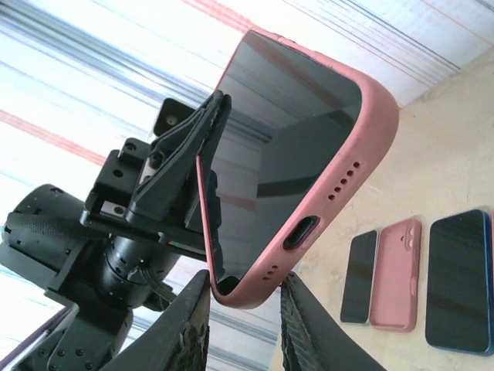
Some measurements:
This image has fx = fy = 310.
Q: Work out whether the soft-looking pink case at (360,154) or the pink phone case at (394,297) is the more distant one.
[A] the pink phone case [B] the soft-looking pink case
A: [A] the pink phone case
Q: real length of the pink phone case at (394,297)?
[A] 7.5 cm [B] 15.2 cm [C] 30.8 cm [D] 62.6 cm
A: [B] 15.2 cm
Q: how far away is the pink phone case at (394,297) from the soft-looking pink case at (360,154)
[A] 41.0 cm [B] 23.5 cm [C] 13.5 cm [D] 71.4 cm
A: [A] 41.0 cm
